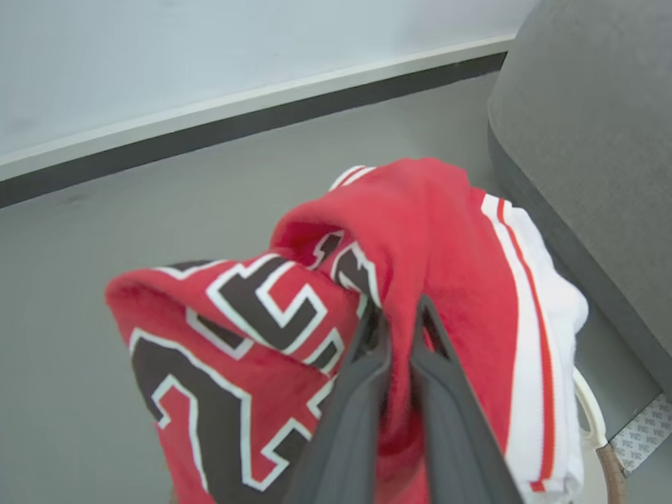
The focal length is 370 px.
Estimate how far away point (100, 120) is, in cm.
45.1
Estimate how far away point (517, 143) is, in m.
0.460
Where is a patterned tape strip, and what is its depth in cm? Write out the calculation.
Location: (645, 433)
Endpoints: (633, 420), (658, 447)
Size in the image = √((658 - 633)² + (447 - 420)²) = 37 px
Real size ≈ 4.4 cm
Distance = focal length · real size / size in the image = 370 · 4.4 / 37 = 44.0 cm
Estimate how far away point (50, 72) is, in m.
0.383
